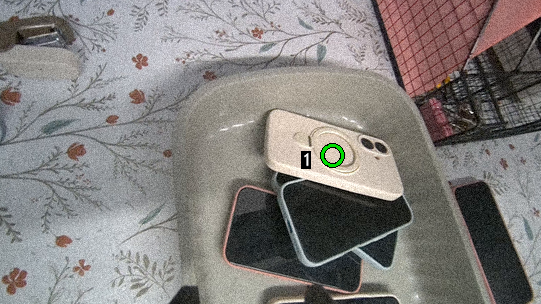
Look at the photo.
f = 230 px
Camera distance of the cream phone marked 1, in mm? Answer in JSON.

{"estimate_mm": 235}

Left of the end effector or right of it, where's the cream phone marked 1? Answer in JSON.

{"estimate": "right"}

